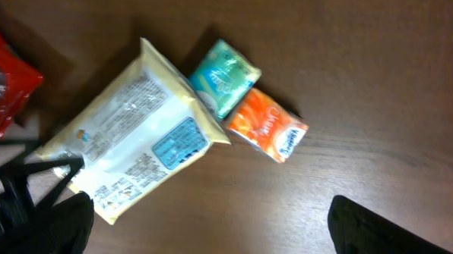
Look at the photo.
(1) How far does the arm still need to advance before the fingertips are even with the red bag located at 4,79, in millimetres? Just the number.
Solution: 184
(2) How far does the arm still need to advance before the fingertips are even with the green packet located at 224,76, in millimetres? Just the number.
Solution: 166
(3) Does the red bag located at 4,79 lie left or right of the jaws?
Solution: left
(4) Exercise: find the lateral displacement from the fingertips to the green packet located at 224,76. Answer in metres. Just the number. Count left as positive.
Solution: -0.013
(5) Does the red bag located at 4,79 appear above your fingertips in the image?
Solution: yes
